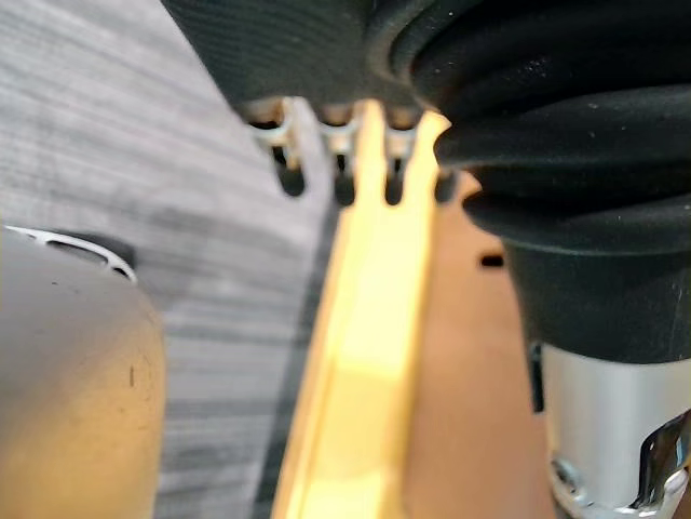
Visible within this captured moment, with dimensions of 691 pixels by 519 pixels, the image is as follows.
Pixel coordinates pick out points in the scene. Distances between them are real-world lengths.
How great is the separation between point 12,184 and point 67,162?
0.065 m

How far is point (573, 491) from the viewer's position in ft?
0.345

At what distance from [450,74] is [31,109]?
579 mm

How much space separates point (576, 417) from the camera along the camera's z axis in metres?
0.074

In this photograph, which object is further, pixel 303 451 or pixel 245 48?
pixel 303 451

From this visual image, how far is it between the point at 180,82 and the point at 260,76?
54.1 cm

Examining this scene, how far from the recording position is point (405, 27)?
6.4cm

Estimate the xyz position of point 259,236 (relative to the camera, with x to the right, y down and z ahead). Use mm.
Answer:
(-171, -61, 586)

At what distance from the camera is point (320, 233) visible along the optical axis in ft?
2.155

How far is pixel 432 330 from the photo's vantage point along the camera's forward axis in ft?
1.708

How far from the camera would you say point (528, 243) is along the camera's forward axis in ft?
0.206

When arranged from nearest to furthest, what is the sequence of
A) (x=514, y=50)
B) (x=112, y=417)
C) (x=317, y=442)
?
(x=514, y=50) → (x=112, y=417) → (x=317, y=442)

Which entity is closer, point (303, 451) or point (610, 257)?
point (610, 257)

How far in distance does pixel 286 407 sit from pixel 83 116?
1.825 feet

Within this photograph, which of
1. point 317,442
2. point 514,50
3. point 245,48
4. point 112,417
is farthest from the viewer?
point 317,442

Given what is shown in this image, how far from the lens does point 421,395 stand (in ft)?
1.674

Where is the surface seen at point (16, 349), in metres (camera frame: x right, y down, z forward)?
(-0.116, 0.027, 0.111)

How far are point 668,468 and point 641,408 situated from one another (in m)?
0.038

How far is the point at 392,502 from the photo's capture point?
497mm

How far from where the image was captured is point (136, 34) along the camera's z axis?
0.475m

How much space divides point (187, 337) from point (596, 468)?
0.547 metres

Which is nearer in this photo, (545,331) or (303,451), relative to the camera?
(545,331)

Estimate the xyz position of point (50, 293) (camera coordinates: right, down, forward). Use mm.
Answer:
(-134, 10, 144)
